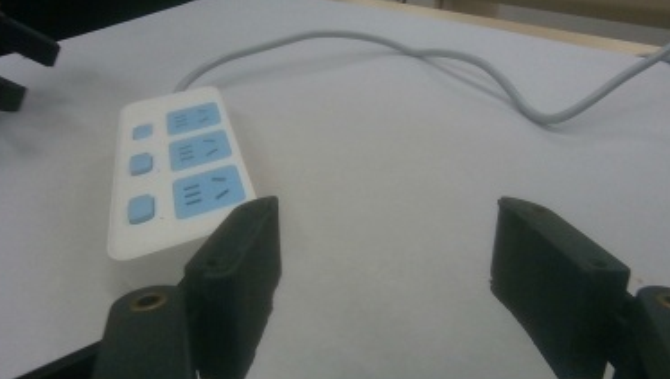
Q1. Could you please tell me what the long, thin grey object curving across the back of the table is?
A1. A power cord

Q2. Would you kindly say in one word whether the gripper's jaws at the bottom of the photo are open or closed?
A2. Open

Q3. Who's closer to the camera, the power strip at (176, 175) or the spot at (261, 83)? Answer in JSON.
A3. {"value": "power strip at (176, 175)"}

Q4. How far off is the power strip at (176, 175) from the spot at (36, 358)? (in cm) Answer in JSON.
A4. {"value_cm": 10}

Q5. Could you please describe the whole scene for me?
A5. A white power strip with three blue socket panels and three blue switches lies on a pale tabletop, with its grey cable winding off to the right. Two dark gripper fingers reach in from the bottom of the view, with nothing held between them. Part of another dark object shows at the upper left edge.

